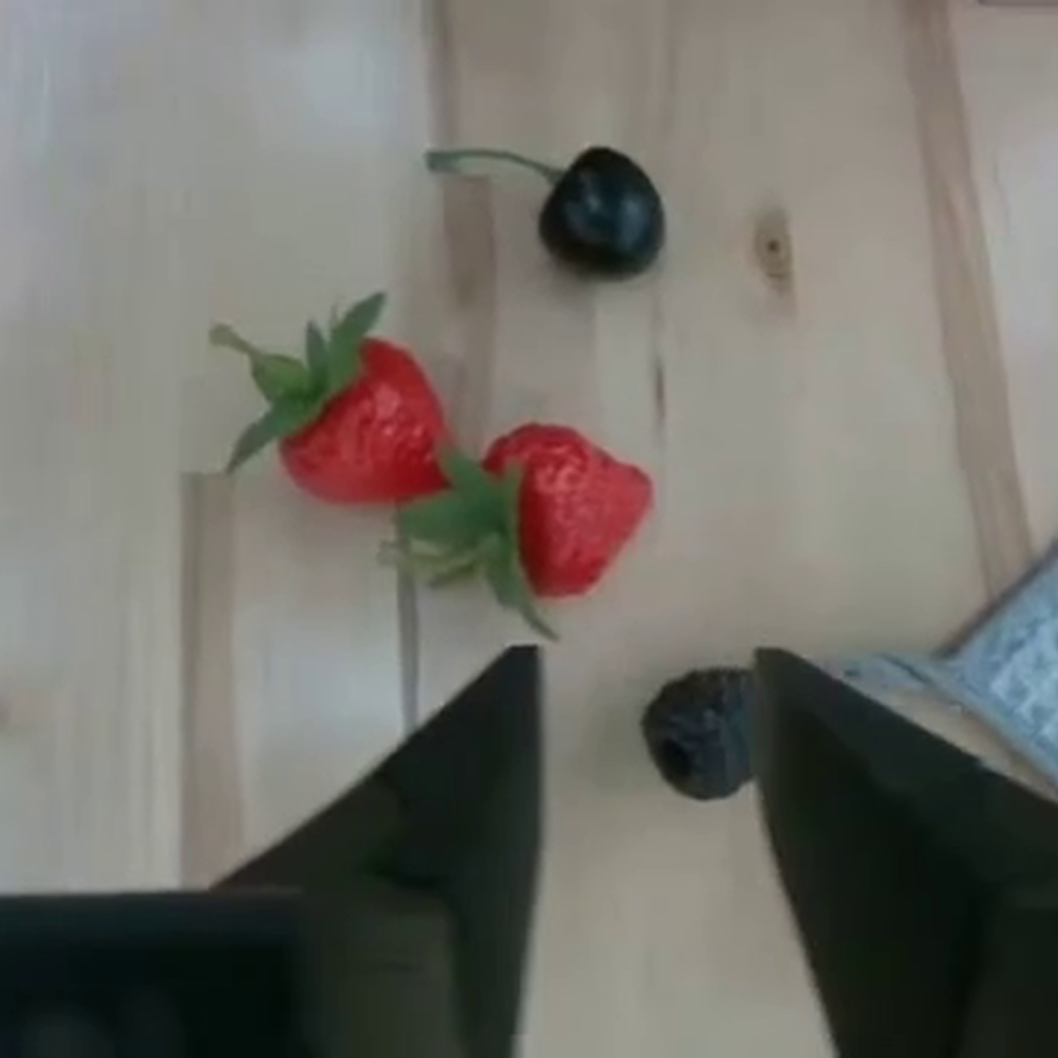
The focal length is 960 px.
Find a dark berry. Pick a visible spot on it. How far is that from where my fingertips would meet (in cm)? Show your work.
Where the fingertips would meet: pixel (673, 689), depth ≈ 10.9 cm
Dark berry: pixel (700, 730), depth ≈ 17.6 cm
Ahead = object depth - fingertip depth = 17.6 - 10.9 = 6.7 cm
Right of the fingertips ≈ 1.2 cm
Down from the fingertips ≈ 1.9 cm
Distance = √(ahead² + right² + down²) = √(6.7² + 1.2² + 1.9²) = 7.1 cm
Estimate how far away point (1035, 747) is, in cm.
18.7
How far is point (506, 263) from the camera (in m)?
0.205
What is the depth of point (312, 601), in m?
0.190
